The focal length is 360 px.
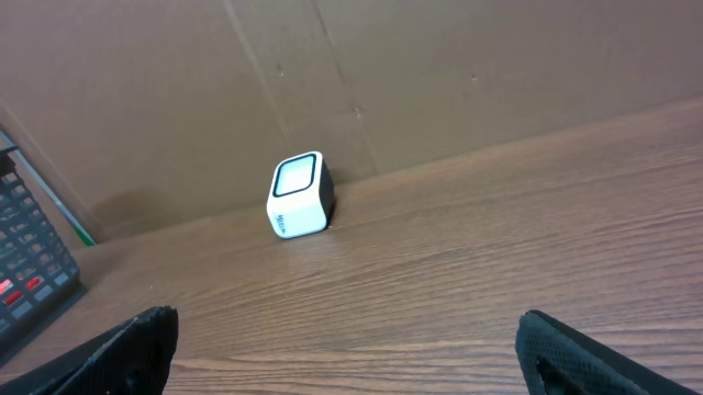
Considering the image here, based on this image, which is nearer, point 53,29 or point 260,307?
point 260,307

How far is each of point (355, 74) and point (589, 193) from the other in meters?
0.370

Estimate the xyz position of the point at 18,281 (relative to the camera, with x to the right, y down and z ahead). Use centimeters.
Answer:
(-52.6, 13.6, 56.3)

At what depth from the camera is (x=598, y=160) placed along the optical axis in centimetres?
43.6

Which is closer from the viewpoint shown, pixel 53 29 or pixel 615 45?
pixel 615 45

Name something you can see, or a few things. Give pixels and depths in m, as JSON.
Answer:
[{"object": "basket", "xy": [28, 263], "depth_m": 0.581}, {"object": "brown cardboard wall", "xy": [441, 67], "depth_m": 0.540}]

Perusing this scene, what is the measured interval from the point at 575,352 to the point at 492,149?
541mm

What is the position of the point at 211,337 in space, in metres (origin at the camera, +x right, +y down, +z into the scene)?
(-0.160, 0.165, 0.413)

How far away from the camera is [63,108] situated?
748mm

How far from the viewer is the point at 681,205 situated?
32.8 centimetres

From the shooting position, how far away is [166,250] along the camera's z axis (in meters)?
0.703

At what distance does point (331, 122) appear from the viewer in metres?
0.626

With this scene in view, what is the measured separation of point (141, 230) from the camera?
0.885 metres

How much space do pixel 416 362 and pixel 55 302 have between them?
649 mm

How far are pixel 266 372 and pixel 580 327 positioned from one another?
0.270 meters

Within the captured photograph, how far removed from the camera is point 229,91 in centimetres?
64.0

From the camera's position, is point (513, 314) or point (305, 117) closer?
point (513, 314)

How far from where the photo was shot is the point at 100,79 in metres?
0.690
